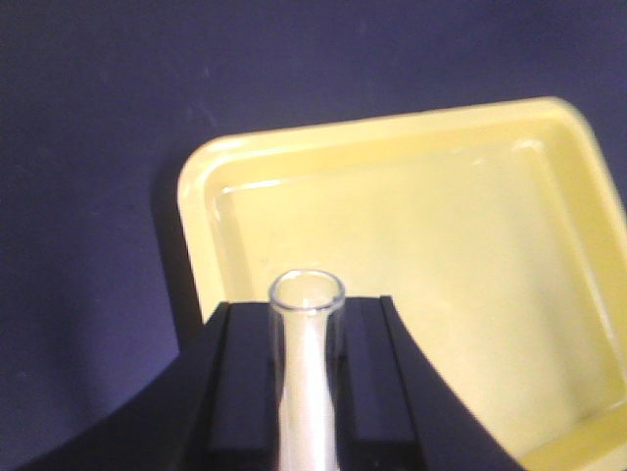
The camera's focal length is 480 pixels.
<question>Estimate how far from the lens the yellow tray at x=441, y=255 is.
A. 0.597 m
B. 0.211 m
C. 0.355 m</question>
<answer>C. 0.355 m</answer>
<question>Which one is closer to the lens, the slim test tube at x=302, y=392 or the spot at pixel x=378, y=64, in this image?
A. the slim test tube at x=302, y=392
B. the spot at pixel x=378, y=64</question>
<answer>A. the slim test tube at x=302, y=392</answer>
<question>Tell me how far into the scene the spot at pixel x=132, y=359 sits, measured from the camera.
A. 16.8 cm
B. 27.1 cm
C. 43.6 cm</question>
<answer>B. 27.1 cm</answer>
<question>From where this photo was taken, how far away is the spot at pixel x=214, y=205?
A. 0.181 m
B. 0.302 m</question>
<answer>B. 0.302 m</answer>
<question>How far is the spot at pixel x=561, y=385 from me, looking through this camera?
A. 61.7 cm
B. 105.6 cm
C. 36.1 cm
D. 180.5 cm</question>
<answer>C. 36.1 cm</answer>
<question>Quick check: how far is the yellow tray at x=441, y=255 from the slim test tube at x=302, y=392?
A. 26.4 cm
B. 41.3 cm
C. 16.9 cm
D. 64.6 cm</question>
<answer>A. 26.4 cm</answer>
